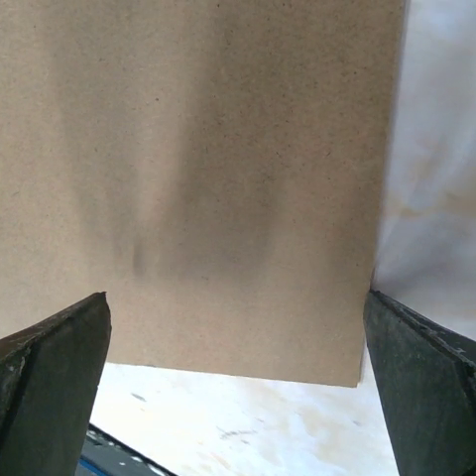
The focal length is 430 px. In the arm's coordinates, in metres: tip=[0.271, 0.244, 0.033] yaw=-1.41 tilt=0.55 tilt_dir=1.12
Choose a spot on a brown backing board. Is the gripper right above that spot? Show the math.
Brown backing board: at (123, 148)
Spot straight below the gripper: (250, 282)
Error right in the image ≈ -0.044 m
Error up in the image ≈ 0.046 m
Image right, in the arm's axes = (cos(yaw), sin(yaw)) = (cos(-1.41), sin(-1.41)) = (0.160, -0.987)
Image up, in the arm's axes = (-sin(yaw), cos(yaw)) = (0.987, 0.160)
Move = error right × image right + error up × image up = -0.044 × (0.160, -0.987) + 0.046 × (0.987, 0.160) = (0.038, 0.051) m
Goal = tip + move = (0.271, 0.244) + (0.038, 0.051) = (0.309, 0.295) m
Distance to move = √(0.038² + 0.051²) = 0.064 m
Lined up (within 0.02 m)? 0.064 ≥ 0.02, so no
